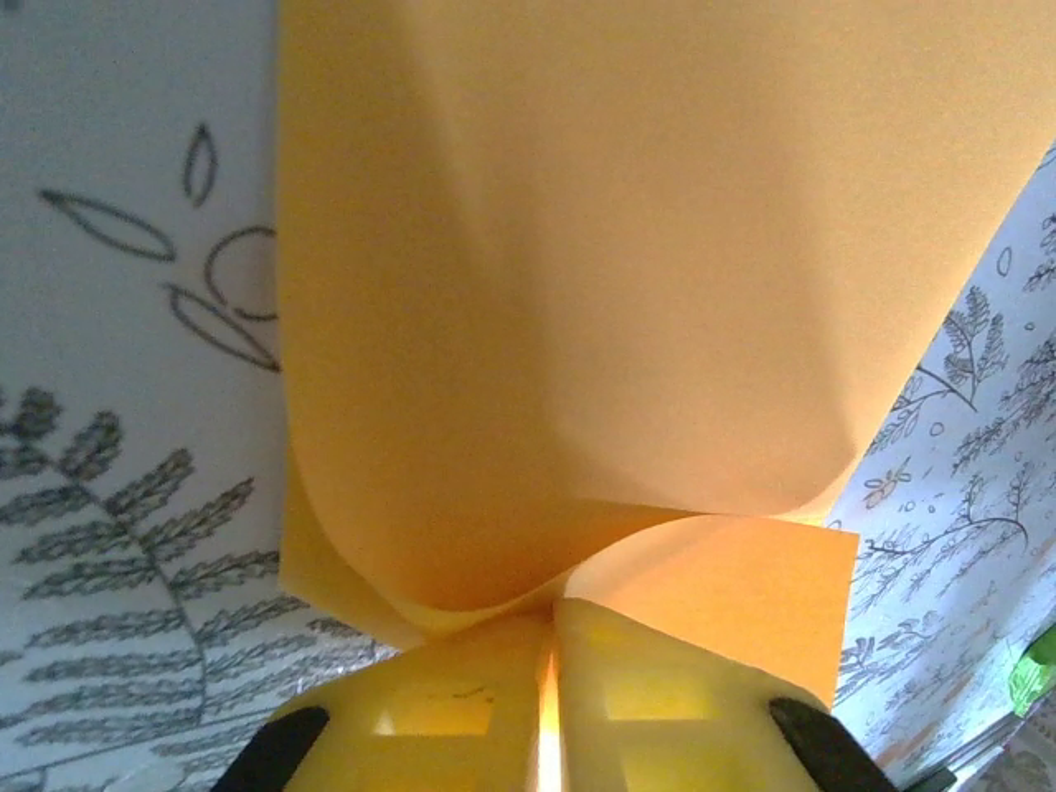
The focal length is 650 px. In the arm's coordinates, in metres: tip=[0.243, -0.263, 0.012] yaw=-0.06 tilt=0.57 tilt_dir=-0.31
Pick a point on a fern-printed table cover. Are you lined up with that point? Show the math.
Fern-printed table cover: at (152, 636)
Where the gripper would land: (546, 632)
Gap right in the image ~ -0.043 m
Gap up in the image ~ 0.029 m
Image right, in the arm's axes = (cos(yaw), sin(yaw)) = (cos(-0.06), sin(-0.06)) = (0.998, -0.060)
Image up, in the arm's axes = (-sin(yaw), cos(yaw)) = (0.060, 0.998)
Move = gap right * image right + gap up * image up = -0.043 * (0.998, -0.060) + 0.029 * (0.060, 0.998) = (-0.041, 0.032) m
Goal = tip + move = (0.243, -0.263) + (-0.041, 0.032) = (0.202, -0.231) m
Length of the move = sqrt((-0.041)**2 + 0.032**2) = 0.052 m
Lined up (within 0.02 m)? 0.052 >= 0.02, so no
